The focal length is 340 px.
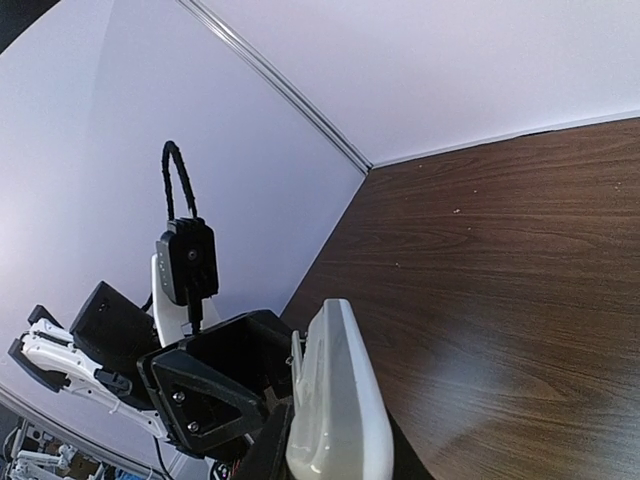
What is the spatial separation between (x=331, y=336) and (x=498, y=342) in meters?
0.335

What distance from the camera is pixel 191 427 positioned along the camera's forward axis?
16.7 centimetres

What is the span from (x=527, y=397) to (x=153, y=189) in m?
0.755

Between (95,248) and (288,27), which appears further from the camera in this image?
(288,27)

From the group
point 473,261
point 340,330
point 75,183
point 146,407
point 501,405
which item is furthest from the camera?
point 75,183

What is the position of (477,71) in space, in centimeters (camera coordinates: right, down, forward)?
(27.5, -30.0, 51.9)

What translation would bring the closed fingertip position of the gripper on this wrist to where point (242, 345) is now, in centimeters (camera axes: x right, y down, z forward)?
(-5.9, 2.0, 13.3)

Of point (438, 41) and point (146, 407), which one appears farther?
point (438, 41)

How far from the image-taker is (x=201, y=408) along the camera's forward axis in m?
0.173

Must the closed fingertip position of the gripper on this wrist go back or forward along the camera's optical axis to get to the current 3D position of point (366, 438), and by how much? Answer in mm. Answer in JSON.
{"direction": "back", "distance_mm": 30}

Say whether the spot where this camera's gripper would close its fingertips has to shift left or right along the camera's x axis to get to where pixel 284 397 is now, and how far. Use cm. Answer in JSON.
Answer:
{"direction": "left", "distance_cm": 3.1}

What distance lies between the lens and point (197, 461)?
0.609 meters

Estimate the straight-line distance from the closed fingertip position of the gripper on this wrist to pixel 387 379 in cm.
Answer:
38.6

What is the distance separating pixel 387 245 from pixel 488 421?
0.393 metres

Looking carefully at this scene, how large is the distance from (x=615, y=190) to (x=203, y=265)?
1.590 feet

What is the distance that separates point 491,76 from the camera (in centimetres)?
50.8

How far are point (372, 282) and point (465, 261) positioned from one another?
0.606 ft

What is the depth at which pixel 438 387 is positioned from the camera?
37.5 cm

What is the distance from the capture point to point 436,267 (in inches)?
20.07

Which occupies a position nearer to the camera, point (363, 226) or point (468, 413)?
point (468, 413)

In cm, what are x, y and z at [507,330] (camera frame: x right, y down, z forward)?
(21.8, 11.0, 35.4)

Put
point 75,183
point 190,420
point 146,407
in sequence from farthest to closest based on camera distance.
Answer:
point 75,183
point 146,407
point 190,420

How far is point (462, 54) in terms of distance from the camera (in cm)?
50.8

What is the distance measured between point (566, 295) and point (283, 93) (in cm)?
78.9

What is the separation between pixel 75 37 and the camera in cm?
54.8

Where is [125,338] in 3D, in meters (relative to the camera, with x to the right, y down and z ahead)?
(-0.161, 0.081, 0.233)

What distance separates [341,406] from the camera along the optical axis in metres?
0.069
